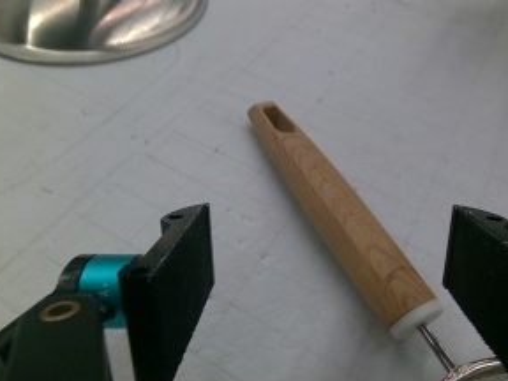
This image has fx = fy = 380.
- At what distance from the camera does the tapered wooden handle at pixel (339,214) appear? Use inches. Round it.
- Looks like 6 inches.
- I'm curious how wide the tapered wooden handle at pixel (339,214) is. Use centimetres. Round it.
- roughly 2 centimetres
